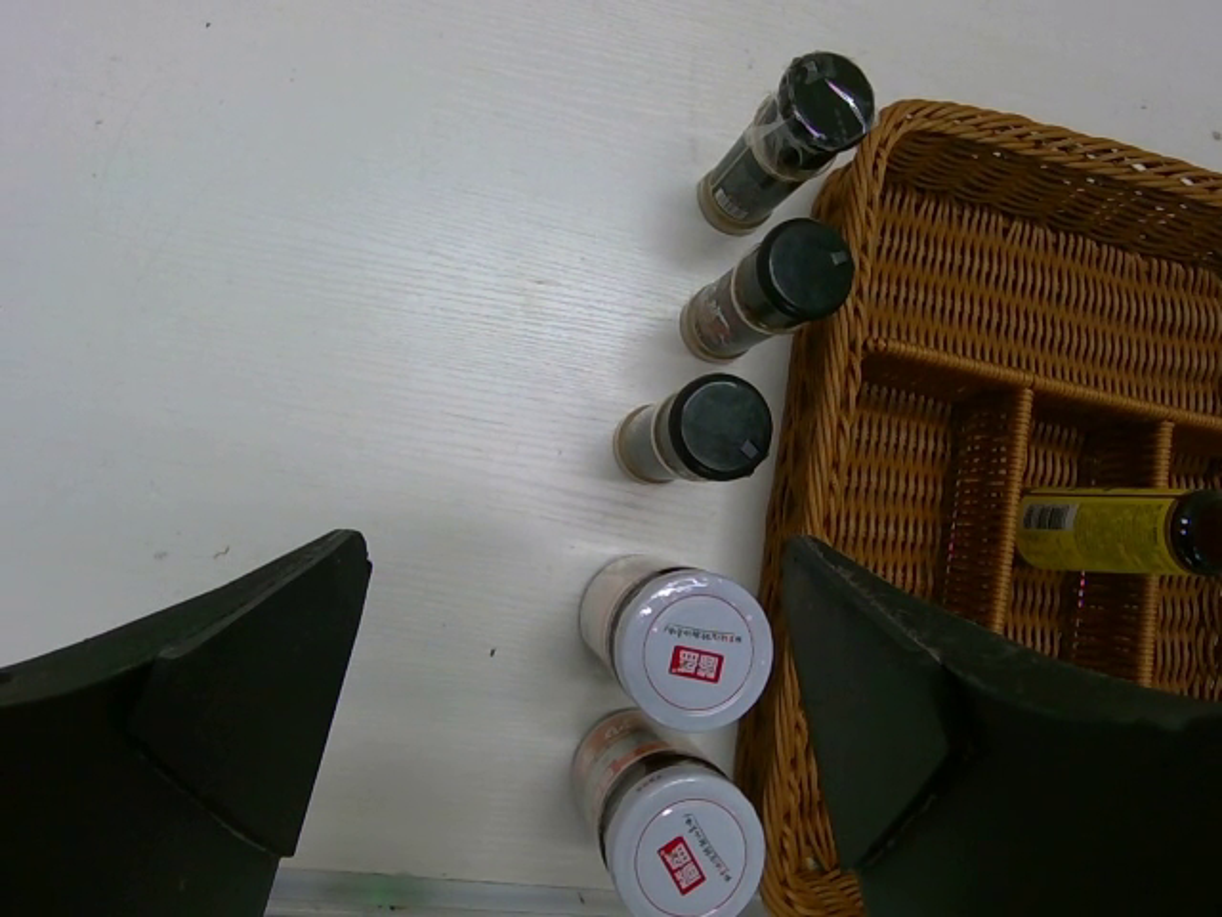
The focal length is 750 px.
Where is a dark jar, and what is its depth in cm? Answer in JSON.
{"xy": [816, 115], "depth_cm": 29.1}
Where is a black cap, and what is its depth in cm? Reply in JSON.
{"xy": [718, 425], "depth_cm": 27.9}
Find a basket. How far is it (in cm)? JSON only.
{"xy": [1024, 339], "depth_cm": 42.2}
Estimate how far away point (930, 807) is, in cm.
8.2
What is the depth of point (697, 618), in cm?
28.6
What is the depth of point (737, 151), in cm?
34.6
